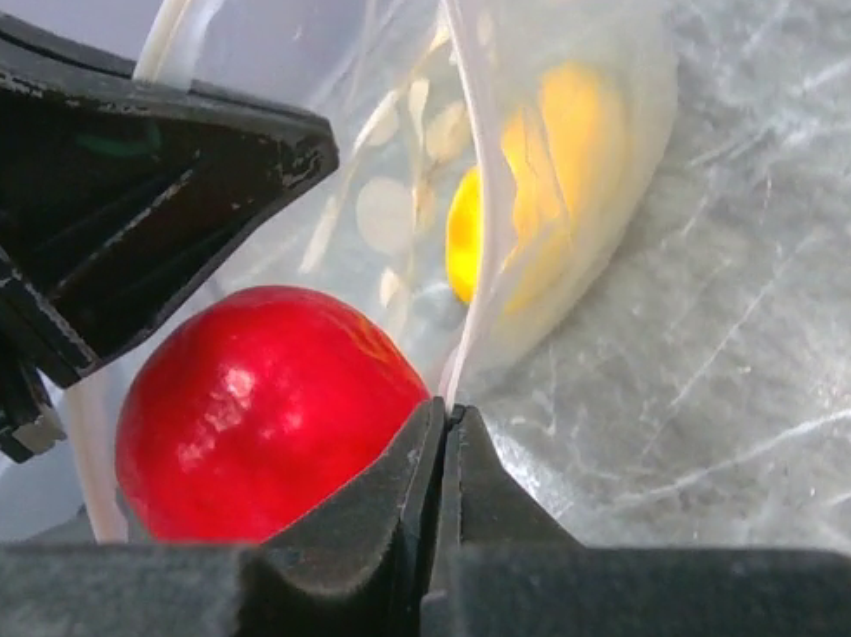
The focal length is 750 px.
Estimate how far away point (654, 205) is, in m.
0.36
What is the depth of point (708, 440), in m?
0.32
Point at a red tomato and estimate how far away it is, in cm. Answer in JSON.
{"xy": [276, 393], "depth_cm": 16.5}
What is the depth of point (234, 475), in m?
0.16
